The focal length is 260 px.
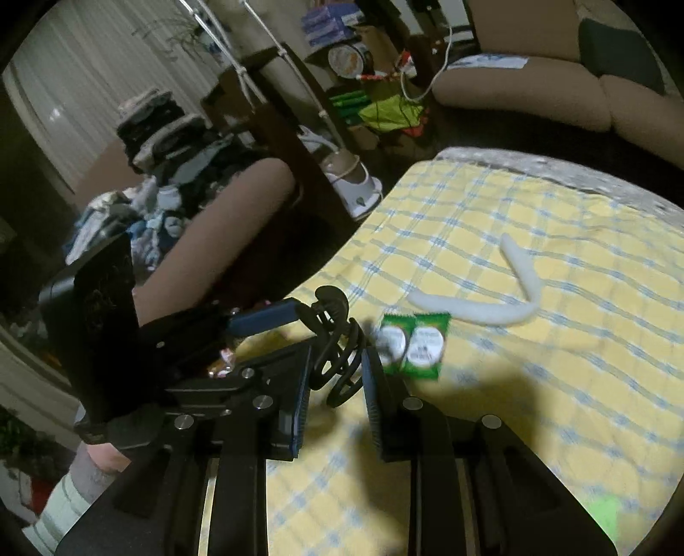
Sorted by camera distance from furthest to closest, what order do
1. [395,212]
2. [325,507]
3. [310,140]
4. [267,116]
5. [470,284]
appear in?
[310,140], [267,116], [395,212], [470,284], [325,507]

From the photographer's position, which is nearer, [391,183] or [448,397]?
[448,397]

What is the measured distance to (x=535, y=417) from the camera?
0.117 meters

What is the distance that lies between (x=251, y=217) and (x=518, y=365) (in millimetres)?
686

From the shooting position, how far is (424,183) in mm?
324

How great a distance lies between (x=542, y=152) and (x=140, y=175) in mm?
1446

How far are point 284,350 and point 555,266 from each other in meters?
0.228

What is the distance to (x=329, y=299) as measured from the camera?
6.47 inches

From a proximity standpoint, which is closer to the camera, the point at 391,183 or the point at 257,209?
the point at 257,209

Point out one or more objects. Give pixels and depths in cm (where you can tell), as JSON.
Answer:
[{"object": "green sachet", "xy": [416, 344], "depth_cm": 19.6}, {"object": "yellow checked tablecloth", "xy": [555, 385]}]

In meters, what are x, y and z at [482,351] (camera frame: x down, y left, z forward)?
(0.049, -0.107, 0.166)

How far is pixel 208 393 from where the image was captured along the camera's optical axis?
0.346 feet

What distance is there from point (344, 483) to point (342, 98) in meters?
1.568

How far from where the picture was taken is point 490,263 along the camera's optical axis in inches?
8.37

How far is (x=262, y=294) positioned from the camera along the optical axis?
81.2 cm

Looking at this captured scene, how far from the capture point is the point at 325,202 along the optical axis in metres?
0.831

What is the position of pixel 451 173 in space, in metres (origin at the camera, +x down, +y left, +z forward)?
(-0.151, -0.157, 0.310)

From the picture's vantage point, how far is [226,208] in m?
0.663
